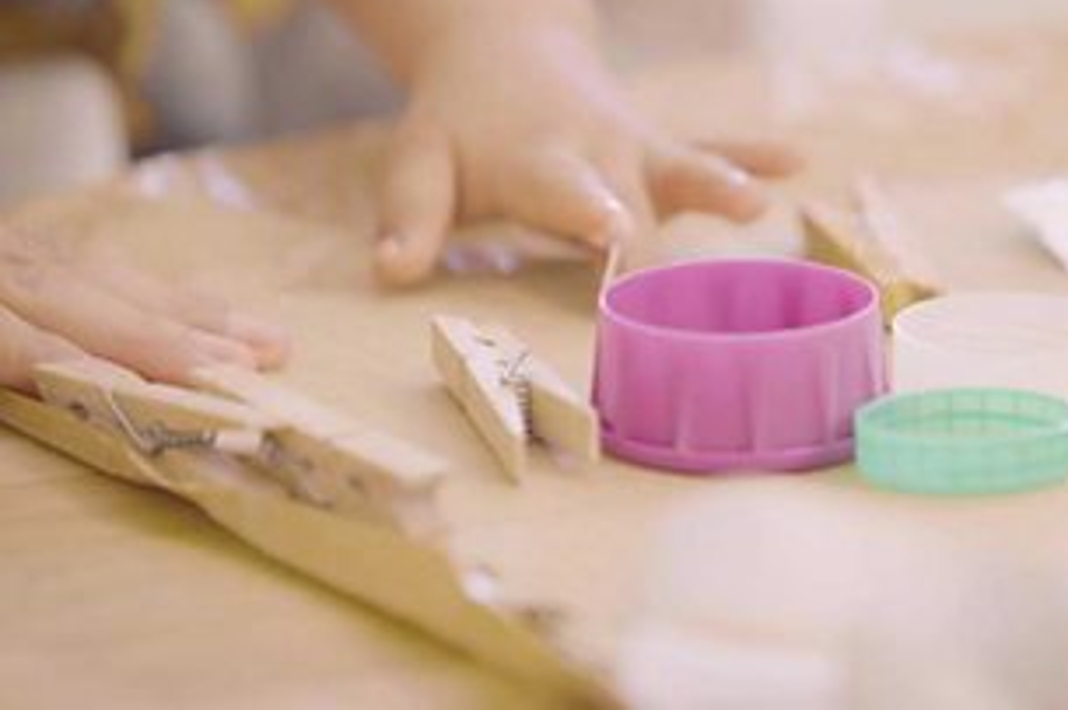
Question: Does the pink plastic container measure wider than 3 cm across? Return a boolean.
Answer: True

Question: Quick one: depth of the pink plastic container?
Answer: 57.3 cm

Question: Along the viewing direction, how far away is the green plastic lid?
Answer: 57.2 cm

